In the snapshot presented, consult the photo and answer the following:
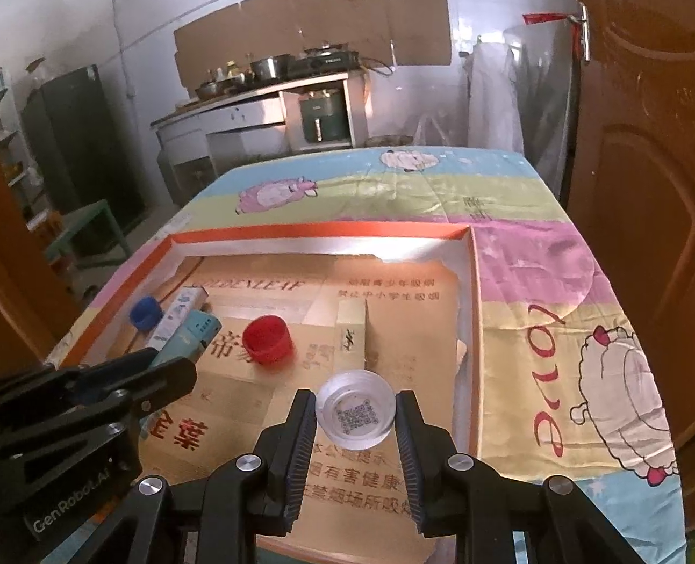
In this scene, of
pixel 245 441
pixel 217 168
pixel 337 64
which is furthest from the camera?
pixel 217 168

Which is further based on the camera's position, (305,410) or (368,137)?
(368,137)

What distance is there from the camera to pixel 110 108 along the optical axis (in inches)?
76.22

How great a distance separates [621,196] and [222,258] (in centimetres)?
77.9

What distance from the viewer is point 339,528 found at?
0.119m

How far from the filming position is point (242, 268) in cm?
29.5

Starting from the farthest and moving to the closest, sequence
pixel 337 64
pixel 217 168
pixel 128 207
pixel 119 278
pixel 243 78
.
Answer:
1. pixel 128 207
2. pixel 217 168
3. pixel 243 78
4. pixel 337 64
5. pixel 119 278

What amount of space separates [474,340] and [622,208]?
67.7 centimetres

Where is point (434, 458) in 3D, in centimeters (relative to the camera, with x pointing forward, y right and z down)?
(7.6, 2.3, 4.6)

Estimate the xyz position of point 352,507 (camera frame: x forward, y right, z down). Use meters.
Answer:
(0.127, 0.002, 0.103)

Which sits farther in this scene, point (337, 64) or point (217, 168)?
point (217, 168)

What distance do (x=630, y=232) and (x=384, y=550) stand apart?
73.4cm

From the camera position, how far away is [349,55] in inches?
50.10

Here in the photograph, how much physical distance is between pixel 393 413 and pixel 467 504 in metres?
0.059

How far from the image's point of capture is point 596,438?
126 mm

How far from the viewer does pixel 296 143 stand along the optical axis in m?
1.634

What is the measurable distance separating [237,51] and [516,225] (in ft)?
7.261

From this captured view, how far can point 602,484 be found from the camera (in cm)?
10.5

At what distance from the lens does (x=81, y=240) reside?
75.42 inches

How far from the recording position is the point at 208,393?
0.188 m

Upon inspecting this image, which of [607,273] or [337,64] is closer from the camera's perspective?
[607,273]

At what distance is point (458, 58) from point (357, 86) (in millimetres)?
668

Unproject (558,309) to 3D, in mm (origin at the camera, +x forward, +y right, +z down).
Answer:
(203, 151, 17)
